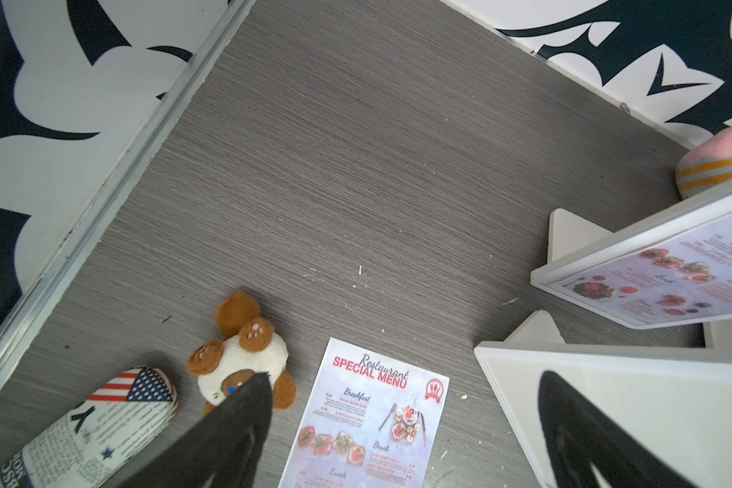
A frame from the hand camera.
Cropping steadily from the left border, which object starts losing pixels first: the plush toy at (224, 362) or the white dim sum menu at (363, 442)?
the plush toy
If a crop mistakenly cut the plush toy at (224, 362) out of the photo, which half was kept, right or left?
right
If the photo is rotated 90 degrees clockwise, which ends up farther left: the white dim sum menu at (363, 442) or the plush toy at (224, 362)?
the white dim sum menu
